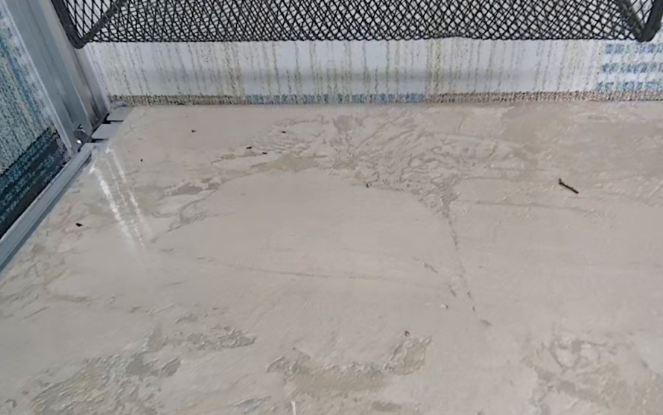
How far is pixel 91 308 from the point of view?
0.262m

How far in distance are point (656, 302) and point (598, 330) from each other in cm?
3.7

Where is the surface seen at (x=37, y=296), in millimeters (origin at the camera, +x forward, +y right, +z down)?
(273, -158, 46)

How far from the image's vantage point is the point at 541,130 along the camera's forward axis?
1.181 feet

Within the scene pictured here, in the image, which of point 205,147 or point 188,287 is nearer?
point 188,287

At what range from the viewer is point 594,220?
0.282 m

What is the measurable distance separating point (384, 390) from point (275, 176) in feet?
0.573

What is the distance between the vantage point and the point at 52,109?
0.462 m

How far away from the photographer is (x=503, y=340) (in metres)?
0.223

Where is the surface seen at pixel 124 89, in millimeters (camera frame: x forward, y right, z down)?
(474, -185, -94)

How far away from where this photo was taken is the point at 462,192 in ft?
1.025

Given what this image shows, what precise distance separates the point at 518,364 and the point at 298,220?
0.150 metres

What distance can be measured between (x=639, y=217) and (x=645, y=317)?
75mm

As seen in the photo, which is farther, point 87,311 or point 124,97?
point 124,97

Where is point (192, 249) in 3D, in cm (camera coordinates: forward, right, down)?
(29.2, -8.0, 2.4)

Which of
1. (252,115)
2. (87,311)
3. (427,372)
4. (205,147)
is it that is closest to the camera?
(427,372)

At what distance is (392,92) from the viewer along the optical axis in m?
0.440

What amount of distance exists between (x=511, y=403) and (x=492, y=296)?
0.058 m

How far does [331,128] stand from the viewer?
38.8cm

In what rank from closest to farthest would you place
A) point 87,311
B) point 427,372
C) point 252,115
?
1. point 427,372
2. point 87,311
3. point 252,115

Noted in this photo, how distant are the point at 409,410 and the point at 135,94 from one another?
0.382 metres

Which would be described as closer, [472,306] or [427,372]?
[427,372]

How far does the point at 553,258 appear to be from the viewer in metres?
0.261
